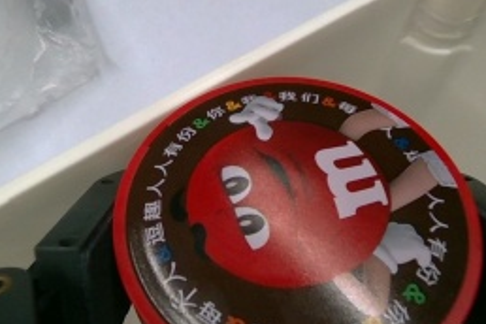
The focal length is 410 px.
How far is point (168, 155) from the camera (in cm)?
7.0
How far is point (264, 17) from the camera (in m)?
0.229
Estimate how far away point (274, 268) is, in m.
0.056
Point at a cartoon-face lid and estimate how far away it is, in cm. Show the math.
Position in the image: (298, 232)
Edges: (113, 232), (477, 232)
Apparent size = 477 - 113 = 364 px
Real size: about 5.5 cm
Depth = focal length * real size / apparent size = 410 * 5.5 / 364 = 6.2 cm
